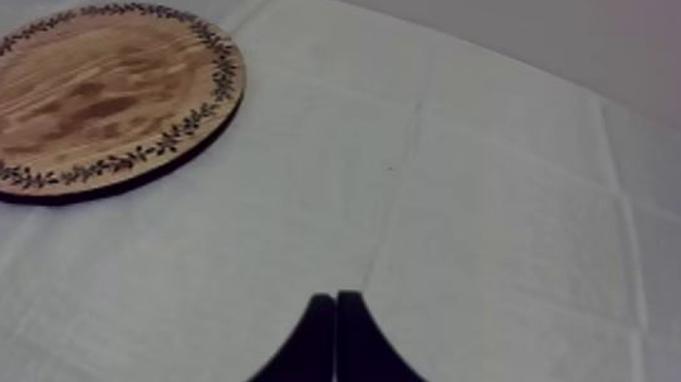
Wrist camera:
more distant of pixel (207, 174) / pixel (36, 189):
pixel (207, 174)
pixel (646, 301) or pixel (667, 232) nearer camera:
pixel (646, 301)
pixel (310, 53) rearward offset from pixel (324, 161) (centimetres):
11.0
line length pixel (36, 189) to pixel (207, 174) (centimetres):
13.0
pixel (174, 311) depth estimate (centimetres):
27.4
